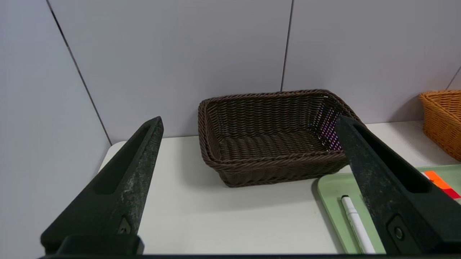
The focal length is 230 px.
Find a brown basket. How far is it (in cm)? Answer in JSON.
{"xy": [269, 144], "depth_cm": 51.6}
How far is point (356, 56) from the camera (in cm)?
47.7
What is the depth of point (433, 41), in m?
0.471
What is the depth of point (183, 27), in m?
0.416
